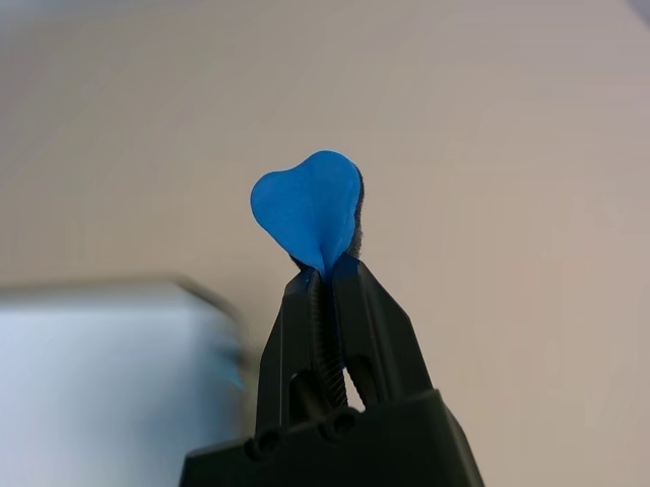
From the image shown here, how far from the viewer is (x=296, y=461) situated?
0.064 metres

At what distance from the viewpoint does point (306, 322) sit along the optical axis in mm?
97

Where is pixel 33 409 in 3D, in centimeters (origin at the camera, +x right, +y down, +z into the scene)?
(-16.2, 9.4, 22.4)

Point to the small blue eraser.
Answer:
(308, 209)

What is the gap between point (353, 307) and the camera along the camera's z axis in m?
0.096

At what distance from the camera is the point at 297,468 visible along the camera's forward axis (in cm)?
6.4

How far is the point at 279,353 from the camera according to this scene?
93 millimetres

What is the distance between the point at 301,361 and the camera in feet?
0.287

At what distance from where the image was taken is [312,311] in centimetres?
10.0

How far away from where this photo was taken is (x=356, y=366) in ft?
0.280
